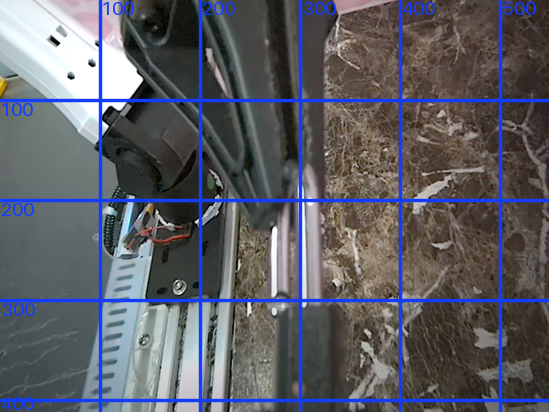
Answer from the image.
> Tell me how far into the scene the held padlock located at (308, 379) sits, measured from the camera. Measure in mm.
86
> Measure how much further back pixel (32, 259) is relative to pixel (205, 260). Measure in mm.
81
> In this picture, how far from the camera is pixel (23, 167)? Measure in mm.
655
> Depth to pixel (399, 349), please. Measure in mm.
396
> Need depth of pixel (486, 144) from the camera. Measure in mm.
465
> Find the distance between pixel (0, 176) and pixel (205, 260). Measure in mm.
340
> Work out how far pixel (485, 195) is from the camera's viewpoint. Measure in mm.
439
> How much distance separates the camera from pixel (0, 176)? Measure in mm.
657
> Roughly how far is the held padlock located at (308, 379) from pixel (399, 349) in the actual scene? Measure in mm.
332
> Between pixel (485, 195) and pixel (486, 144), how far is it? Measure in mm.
54
